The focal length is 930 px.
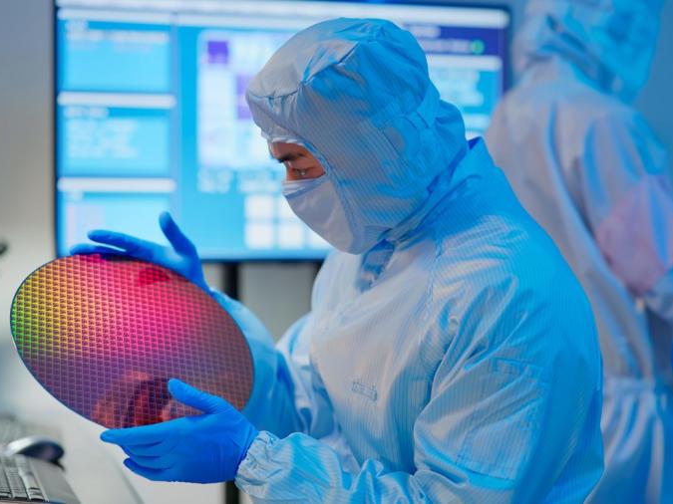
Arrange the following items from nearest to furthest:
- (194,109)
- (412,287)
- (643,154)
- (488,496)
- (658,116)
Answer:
(488,496), (412,287), (643,154), (194,109), (658,116)

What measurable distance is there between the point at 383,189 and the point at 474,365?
261 mm

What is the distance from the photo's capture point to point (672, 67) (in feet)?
9.91

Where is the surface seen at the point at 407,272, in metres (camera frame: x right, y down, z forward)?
(0.09, 0.03, 1.22)

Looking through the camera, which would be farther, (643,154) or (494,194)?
(643,154)

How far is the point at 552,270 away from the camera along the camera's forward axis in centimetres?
114

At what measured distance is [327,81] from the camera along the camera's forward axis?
1109 mm

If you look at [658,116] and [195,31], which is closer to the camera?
[195,31]

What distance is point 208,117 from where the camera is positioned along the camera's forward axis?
248 cm

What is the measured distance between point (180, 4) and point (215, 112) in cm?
29

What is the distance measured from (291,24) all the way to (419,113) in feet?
4.72

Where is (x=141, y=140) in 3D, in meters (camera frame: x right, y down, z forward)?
(-0.51, -0.29, 2.45)

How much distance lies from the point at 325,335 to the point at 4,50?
1.61 meters

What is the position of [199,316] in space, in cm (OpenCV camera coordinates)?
(-18, 9, 128)

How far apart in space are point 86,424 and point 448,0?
1.54 m

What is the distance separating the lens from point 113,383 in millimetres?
1171

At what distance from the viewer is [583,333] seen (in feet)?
3.70

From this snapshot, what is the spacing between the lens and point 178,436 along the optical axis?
110 centimetres

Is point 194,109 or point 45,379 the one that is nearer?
point 45,379

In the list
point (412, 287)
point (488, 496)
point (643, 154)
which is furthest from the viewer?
point (643, 154)

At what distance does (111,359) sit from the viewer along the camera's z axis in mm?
1180

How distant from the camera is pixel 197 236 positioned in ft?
8.18

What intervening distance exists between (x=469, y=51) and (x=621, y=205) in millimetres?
900
